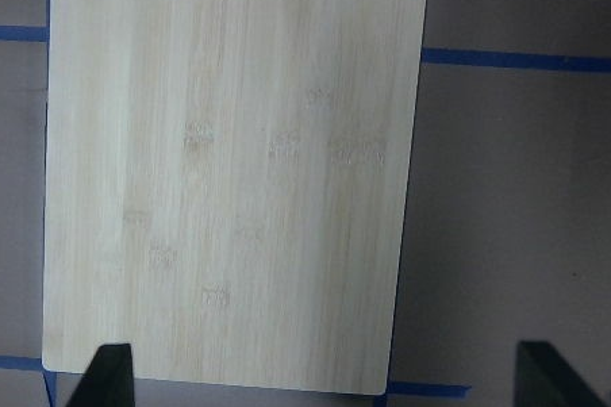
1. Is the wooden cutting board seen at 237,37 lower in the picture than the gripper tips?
no
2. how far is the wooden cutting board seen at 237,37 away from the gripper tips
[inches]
11 in
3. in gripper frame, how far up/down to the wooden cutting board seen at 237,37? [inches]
up 4 in
